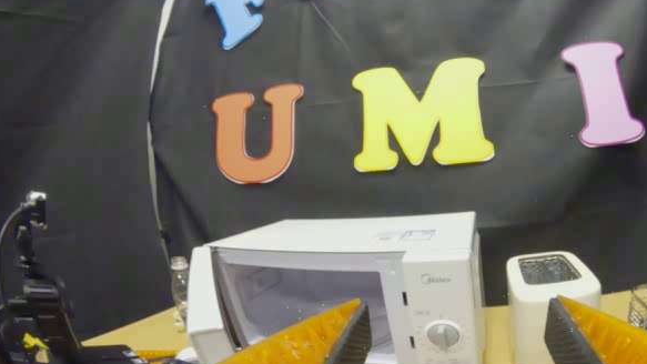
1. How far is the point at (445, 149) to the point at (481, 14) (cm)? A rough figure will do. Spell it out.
Forty-four centimetres.
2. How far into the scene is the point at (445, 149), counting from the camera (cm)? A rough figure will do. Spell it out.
Eighty-four centimetres.
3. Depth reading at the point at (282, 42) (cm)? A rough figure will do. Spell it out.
One hundred three centimetres.
